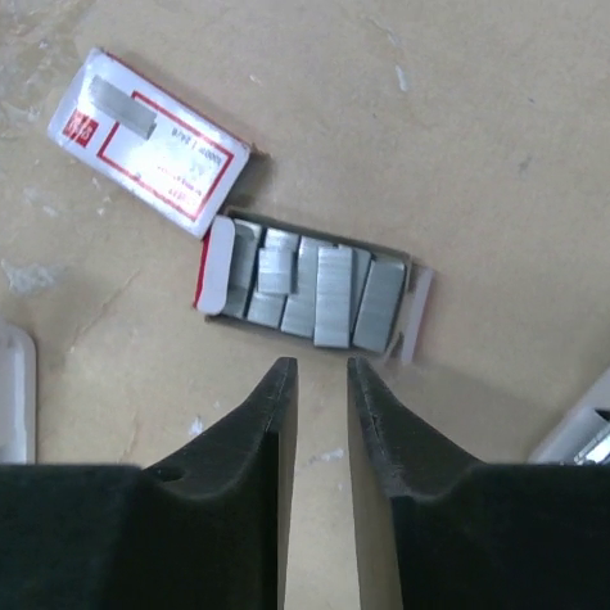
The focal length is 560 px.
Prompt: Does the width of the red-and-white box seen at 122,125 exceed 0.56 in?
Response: Yes.

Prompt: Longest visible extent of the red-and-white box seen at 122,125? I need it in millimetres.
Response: Probably 68 mm.

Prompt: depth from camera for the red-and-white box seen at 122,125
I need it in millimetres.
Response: Roughly 193 mm.

